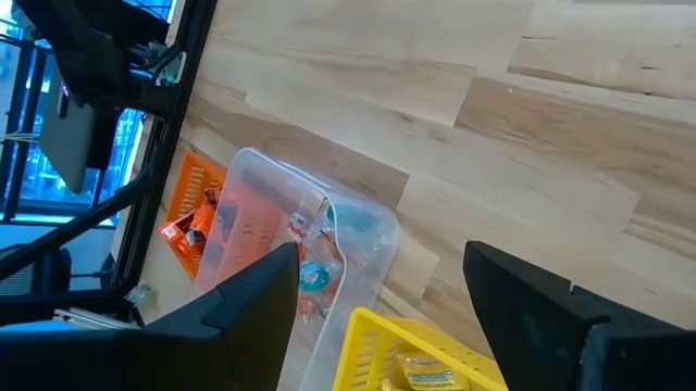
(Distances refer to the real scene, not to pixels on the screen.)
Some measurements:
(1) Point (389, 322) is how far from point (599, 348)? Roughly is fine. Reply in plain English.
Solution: As the crow flies, point (599, 348) to point (389, 322) is 16 centimetres.
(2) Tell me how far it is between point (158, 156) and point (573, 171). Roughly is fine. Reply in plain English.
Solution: The vector from point (158, 156) to point (573, 171) has a length of 59 centimetres.
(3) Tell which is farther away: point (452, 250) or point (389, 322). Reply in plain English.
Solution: Measured from the camera, the farther of point (452, 250) and point (389, 322) is point (452, 250).
